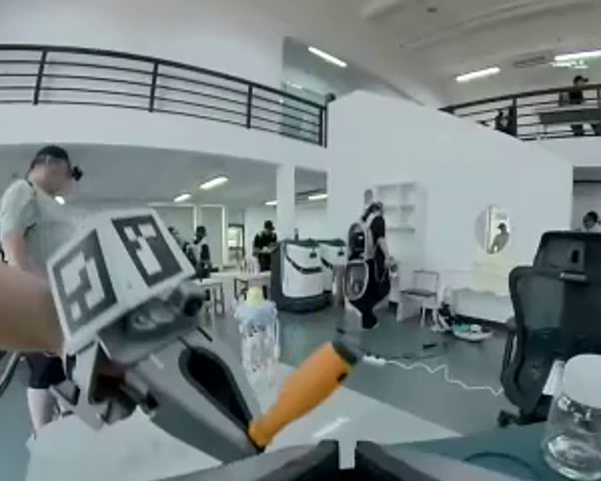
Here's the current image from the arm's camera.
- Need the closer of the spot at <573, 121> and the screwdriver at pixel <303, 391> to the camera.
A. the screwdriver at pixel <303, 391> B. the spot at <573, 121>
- A.
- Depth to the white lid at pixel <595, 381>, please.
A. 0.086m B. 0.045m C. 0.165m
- C.
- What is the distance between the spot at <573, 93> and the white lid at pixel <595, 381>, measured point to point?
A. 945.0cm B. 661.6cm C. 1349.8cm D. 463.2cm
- B.
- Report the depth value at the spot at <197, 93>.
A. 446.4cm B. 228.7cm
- A.
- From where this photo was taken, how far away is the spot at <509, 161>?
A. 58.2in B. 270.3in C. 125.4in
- C.
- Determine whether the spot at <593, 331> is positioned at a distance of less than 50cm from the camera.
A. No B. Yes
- A.
